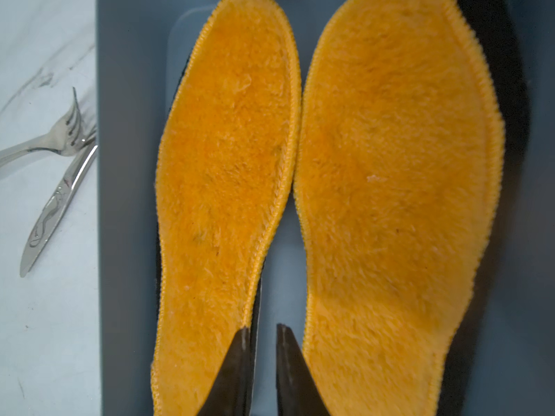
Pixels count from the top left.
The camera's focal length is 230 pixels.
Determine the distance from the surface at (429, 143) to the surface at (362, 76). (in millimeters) About 38 millimeters.
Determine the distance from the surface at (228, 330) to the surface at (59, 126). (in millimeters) About 183 millimeters.
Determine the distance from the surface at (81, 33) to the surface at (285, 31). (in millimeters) About 154 millimeters.
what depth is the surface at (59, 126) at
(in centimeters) About 16.2 centimeters.
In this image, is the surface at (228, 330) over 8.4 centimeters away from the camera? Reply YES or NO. YES.
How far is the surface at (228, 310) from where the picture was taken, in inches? About 4.8 inches.
